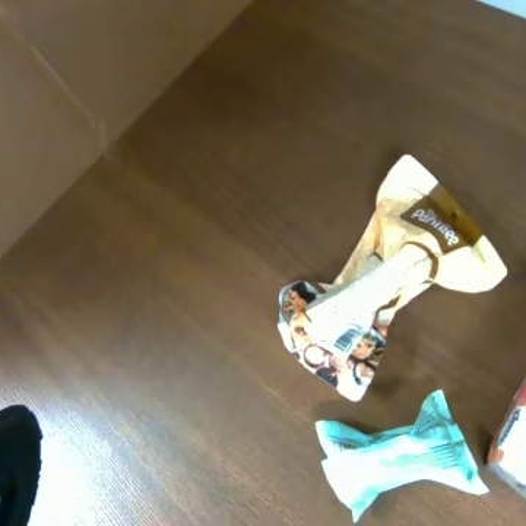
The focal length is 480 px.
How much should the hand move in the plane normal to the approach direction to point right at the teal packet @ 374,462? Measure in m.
right by 0.054 meters, down by 0.230 meters
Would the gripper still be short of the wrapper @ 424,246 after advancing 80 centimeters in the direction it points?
no
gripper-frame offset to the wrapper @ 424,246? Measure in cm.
right by 10.7 centimeters, down by 10.2 centimeters, forward by 32.3 centimeters
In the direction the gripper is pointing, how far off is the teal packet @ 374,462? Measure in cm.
19.4 centimeters
